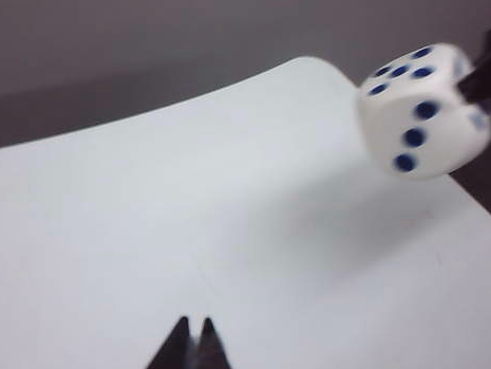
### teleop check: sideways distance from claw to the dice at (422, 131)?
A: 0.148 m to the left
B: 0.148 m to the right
B

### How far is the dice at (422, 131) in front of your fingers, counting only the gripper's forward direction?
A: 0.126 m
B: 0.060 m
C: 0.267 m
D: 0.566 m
C

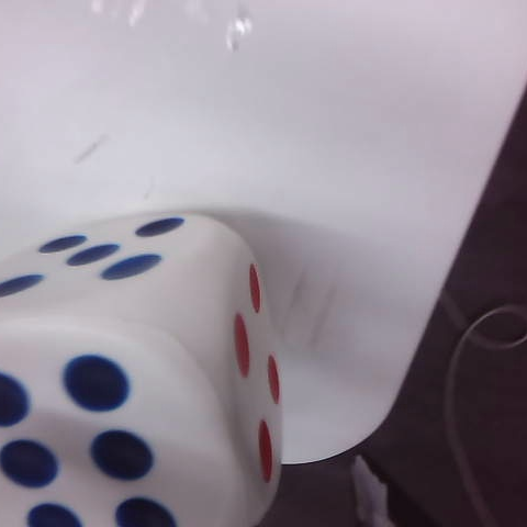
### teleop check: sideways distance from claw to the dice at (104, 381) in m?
0.012 m to the left

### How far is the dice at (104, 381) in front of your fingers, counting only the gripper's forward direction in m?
0.016 m

